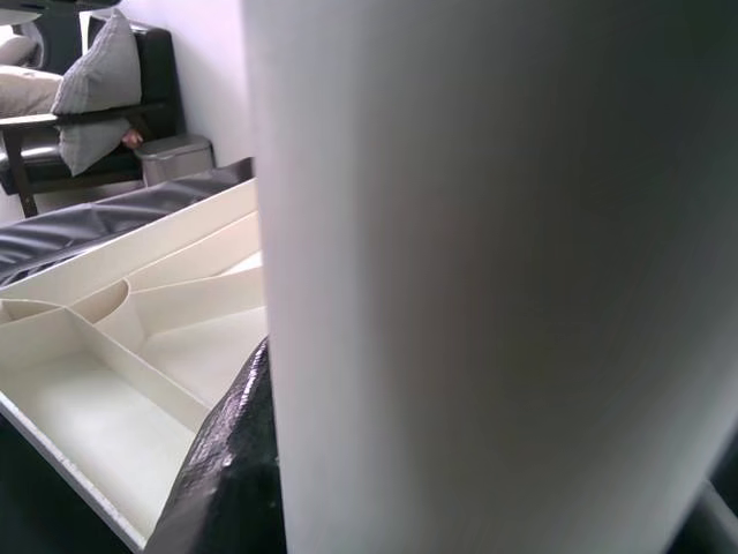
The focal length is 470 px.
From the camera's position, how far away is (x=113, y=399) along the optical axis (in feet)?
0.808

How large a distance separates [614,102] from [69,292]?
0.362m

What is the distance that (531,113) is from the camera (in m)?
0.044

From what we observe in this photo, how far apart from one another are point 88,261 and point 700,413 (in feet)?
1.213

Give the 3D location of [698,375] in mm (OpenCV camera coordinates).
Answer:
(39, 12, 55)

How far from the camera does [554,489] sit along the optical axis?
59 mm

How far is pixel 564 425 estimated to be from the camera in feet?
0.181

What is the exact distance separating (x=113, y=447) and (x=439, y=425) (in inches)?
8.59

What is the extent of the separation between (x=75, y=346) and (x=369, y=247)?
0.290 metres

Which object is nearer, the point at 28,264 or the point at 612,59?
the point at 612,59

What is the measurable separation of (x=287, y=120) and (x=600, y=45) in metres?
0.032

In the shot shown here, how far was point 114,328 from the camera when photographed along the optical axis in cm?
29.3

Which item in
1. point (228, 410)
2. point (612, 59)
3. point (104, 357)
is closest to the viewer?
point (612, 59)

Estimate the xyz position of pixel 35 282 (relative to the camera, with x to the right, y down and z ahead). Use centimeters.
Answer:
(-22.7, 0.7, 31.5)

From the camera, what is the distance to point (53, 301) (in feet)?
1.030

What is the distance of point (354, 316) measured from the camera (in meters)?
0.055

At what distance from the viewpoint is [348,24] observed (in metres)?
0.046

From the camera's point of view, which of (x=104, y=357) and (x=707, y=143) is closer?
(x=707, y=143)

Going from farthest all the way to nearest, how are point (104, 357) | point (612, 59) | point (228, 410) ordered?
point (104, 357)
point (228, 410)
point (612, 59)

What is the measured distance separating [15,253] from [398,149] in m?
0.453

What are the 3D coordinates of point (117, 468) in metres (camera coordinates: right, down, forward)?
(-0.113, 0.088, 0.208)

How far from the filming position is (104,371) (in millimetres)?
265
